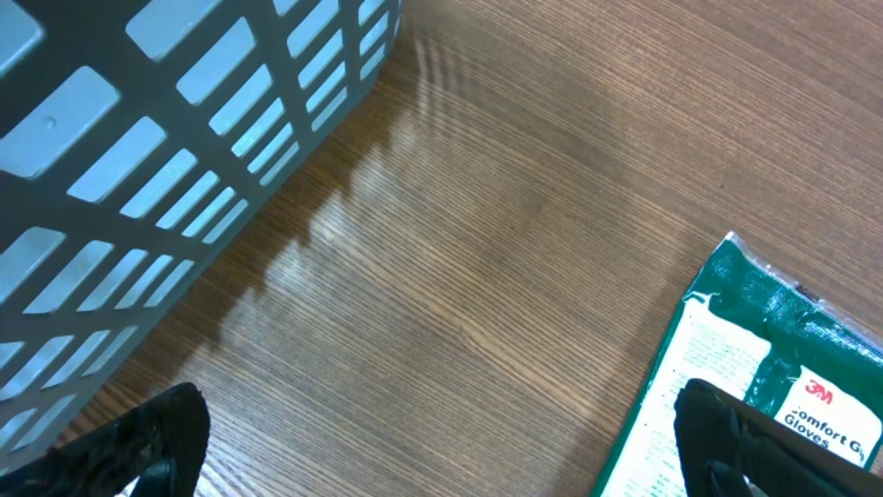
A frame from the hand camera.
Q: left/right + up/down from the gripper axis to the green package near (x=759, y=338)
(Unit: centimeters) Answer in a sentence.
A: In the tool frame, pointing the fingers straight at the green package near (x=759, y=338) calls for a shift of 18.3 cm to the right and 8.7 cm down.
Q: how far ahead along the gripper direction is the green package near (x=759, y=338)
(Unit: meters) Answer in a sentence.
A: The along-axis distance from the fingertips to the green package near (x=759, y=338) works out to 0.137 m.
